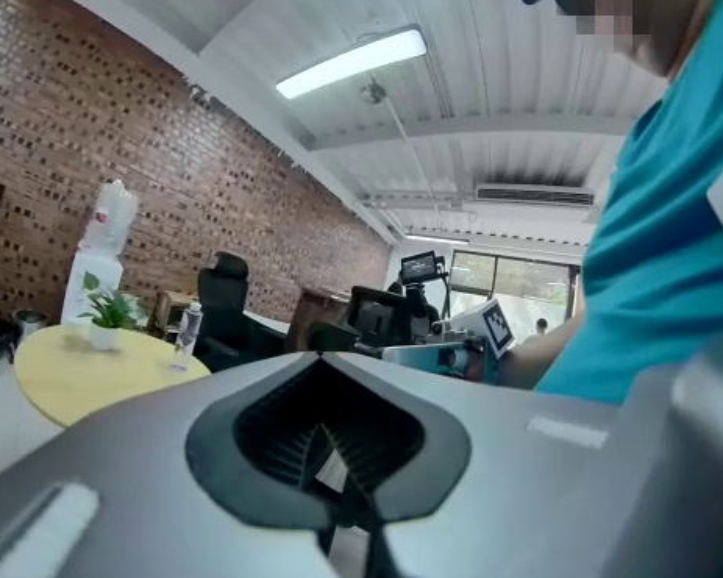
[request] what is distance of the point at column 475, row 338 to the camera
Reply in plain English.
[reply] 30.6cm from the camera.
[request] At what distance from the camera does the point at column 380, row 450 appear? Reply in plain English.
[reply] Maybe 8.3cm.
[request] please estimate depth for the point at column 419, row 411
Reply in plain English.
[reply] Roughly 7.3cm.
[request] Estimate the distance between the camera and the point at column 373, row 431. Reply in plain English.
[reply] About 8.6cm from the camera.
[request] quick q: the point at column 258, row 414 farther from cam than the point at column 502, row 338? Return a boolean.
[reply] False
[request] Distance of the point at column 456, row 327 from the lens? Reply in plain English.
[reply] About 32.5cm.
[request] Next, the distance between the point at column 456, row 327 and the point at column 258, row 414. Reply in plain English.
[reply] Roughly 30.1cm.
